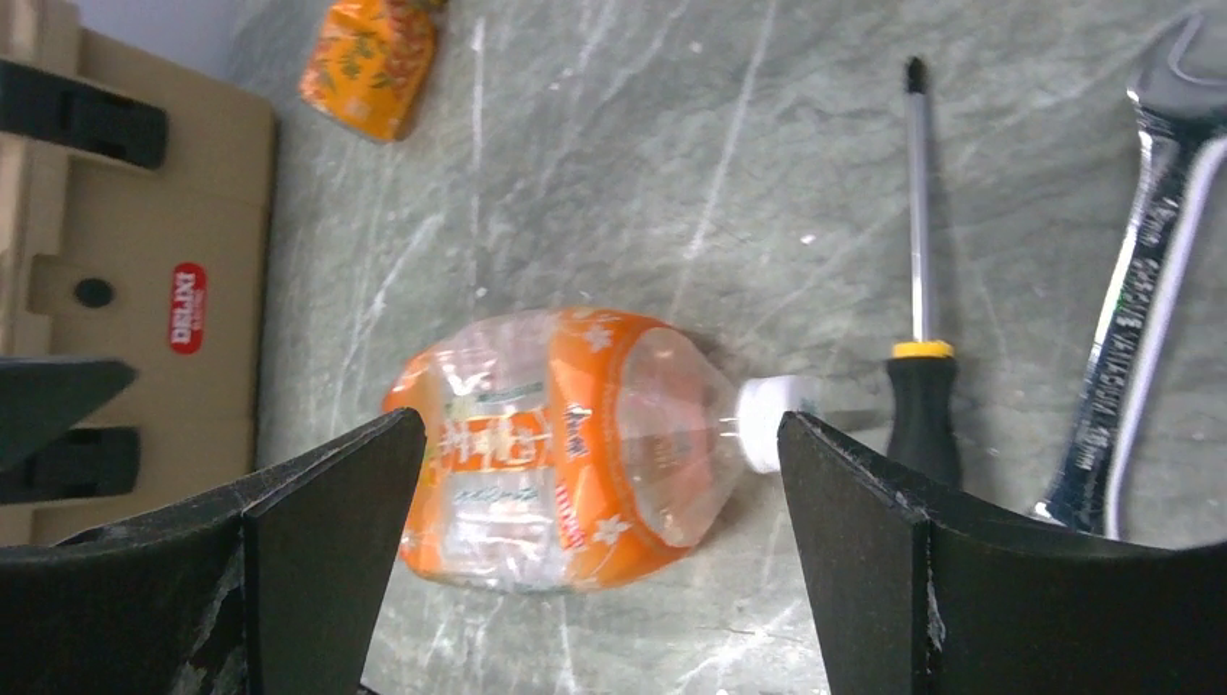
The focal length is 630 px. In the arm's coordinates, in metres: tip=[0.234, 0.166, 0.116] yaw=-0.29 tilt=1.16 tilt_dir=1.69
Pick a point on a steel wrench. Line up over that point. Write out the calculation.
Steel wrench: pixel (1178, 100)
Spot straight below the gripper: (747, 423)
Gap right in the image ≈ 0.108 m
Gap up in the image ≈ 0.085 m
Image right, in the arm's axes = (cos(yaw), sin(yaw)) = (cos(-0.29), sin(-0.29)) = (0.958, -0.286)
Image up, in the arm's axes = (-sin(yaw), cos(yaw)) = (0.286, 0.958)
Move = gap right × image right + gap up × image up = 0.108 × (0.958, -0.286) + 0.085 × (0.286, 0.958) = (0.128, 0.051) m
Target = tip + move = (0.234, 0.166) + (0.128, 0.051) = (0.362, 0.217) m
Length of the move = √(0.128² + 0.051²) = 0.138 m
Lined up before moving (within 0.02 m)? 0.138 ≥ 0.02, so no
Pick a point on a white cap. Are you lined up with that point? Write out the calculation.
White cap: pixel (777, 394)
Spot straight below the gripper: (747, 423)
Gap right in the image ≈ 0.009 m
Gap up in the image ≈ 0.009 m
Image right, in the arm's axes = (cos(yaw), sin(yaw)) = (cos(-0.29), sin(-0.29)) = (0.958, -0.286)
Image up, in the arm's axes = (-sin(yaw), cos(yaw)) = (0.286, 0.958)
Move = gap right × image right + gap up × image up = 0.009 × (0.958, -0.286) + 0.009 × (0.286, 0.958) = (0.011, 0.006) m
Target = tip + move = (0.234, 0.166) + (0.011, 0.006) = (0.245, 0.172) m
Length of the move = √(0.011² + 0.006²) = 0.013 m
Lined up (within 0.02 m)? 0.013 < 0.02, so yes
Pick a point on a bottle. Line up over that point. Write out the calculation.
Bottle: pixel (598, 437)
Spot straight below the gripper: (747, 423)
Gap right in the image ≈ -0.042 m
Gap up in the image ≈ -0.004 m
Image right, in the arm's axes = (cos(yaw), sin(yaw)) = (cos(-0.29), sin(-0.29)) = (0.958, -0.286)
Image up, in the arm's axes = (-sin(yaw), cos(yaw)) = (0.286, 0.958)
Move = gap right × image right + gap up × image up = -0.042 × (0.958, -0.286) + (-0.004) × (0.286, 0.958) = (-0.041, 0.008) m
Target = tip + move = (0.234, 0.166) + (-0.041, 0.008) = (0.193, 0.174) m
Length of the move = √((-0.041)² + 0.008²) = 0.042 m
Lined up before moving (within 0.02 m)? 0.042 ≥ 0.02, so no
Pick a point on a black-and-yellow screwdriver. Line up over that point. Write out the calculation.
Black-and-yellow screwdriver: pixel (922, 368)
Spot straight below the gripper: (747, 423)
Gap right in the image ≈ 0.044 m
Gap up in the image ≈ 0.016 m
Image right, in the arm's axes = (cos(yaw), sin(yaw)) = (cos(-0.29), sin(-0.29)) = (0.958, -0.286)
Image up, in the arm's axes = (-sin(yaw), cos(yaw)) = (0.286, 0.958)
Move = gap right × image right + gap up × image up = 0.044 × (0.958, -0.286) + 0.016 × (0.286, 0.958) = (0.047, 0.003) m
Target = tip + move = (0.234, 0.166) + (0.047, 0.003) = (0.281, 0.169) m
Length of the move = √(0.047² + 0.003²) = 0.047 m
Lined up before moving (within 0.02 m)? 0.047 ≥ 0.02, so no
